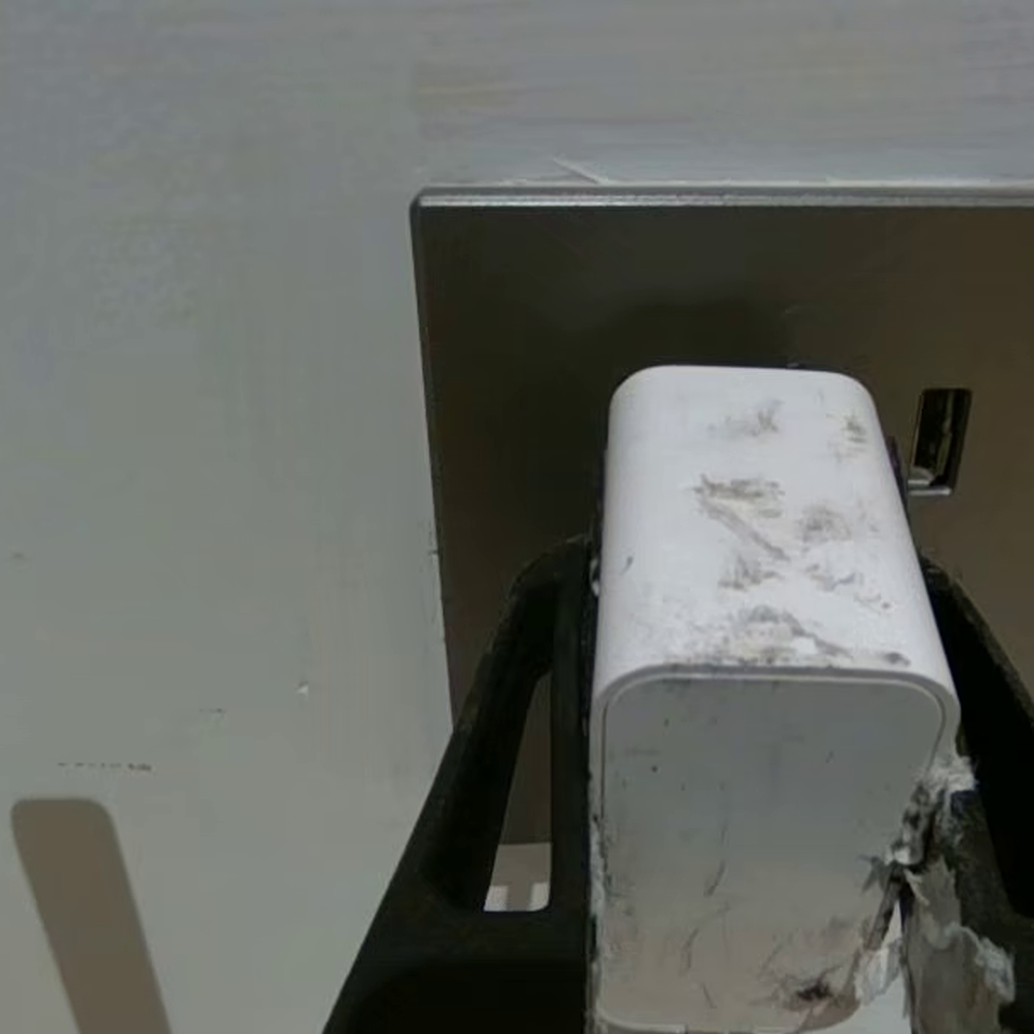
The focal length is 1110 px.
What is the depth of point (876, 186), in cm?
12.9
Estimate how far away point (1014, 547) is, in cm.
14.8
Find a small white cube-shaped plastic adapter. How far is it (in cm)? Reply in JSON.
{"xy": [775, 709], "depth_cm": 8.9}
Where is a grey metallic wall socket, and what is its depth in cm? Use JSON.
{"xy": [987, 300], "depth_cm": 12.9}
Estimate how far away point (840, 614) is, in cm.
9.3
